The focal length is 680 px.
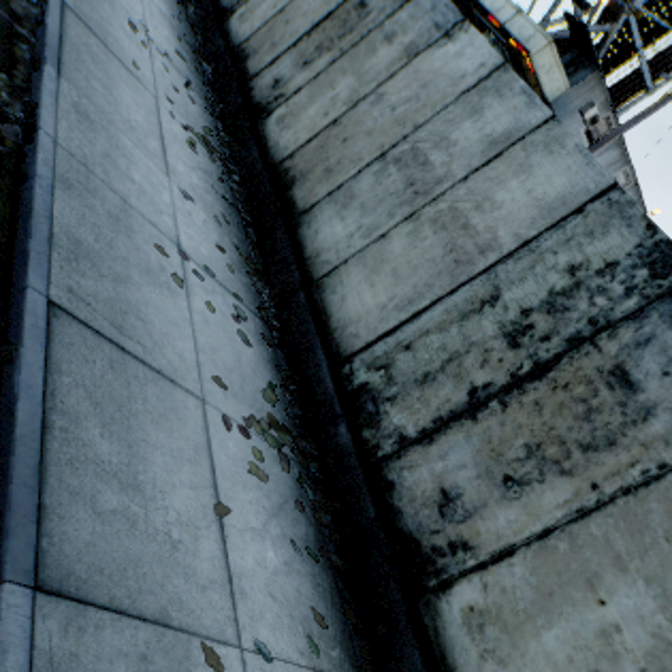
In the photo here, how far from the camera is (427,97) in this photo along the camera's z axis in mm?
8076

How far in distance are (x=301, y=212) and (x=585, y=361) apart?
4.20 m

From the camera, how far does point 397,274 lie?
6.81 metres

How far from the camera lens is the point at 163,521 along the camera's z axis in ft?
12.3

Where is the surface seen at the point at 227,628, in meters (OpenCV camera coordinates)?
(-0.60, 1.63, 3.65)

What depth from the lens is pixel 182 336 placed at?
209 inches

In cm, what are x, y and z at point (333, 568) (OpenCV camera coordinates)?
(-1, 180, 511)

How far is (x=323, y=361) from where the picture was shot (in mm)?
6679

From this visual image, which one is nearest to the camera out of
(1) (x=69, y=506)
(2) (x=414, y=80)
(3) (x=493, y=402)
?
(1) (x=69, y=506)

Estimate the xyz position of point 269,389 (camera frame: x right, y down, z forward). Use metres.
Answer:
(-0.58, 0.50, 6.09)

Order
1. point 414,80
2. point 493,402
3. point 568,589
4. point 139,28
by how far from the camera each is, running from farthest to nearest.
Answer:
1. point 139,28
2. point 414,80
3. point 493,402
4. point 568,589

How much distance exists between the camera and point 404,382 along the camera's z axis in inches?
237

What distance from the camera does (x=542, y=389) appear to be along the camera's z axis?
5228mm

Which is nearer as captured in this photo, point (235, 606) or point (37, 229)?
point (235, 606)

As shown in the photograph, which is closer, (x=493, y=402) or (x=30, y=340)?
(x=30, y=340)

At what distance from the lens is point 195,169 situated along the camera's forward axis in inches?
318

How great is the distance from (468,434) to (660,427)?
1418mm

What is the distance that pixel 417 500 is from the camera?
209 inches

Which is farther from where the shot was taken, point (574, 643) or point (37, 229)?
point (37, 229)

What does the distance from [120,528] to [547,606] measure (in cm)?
278

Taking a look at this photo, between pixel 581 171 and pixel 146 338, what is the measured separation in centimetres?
404

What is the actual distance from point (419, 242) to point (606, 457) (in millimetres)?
3024

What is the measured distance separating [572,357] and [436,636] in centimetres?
233
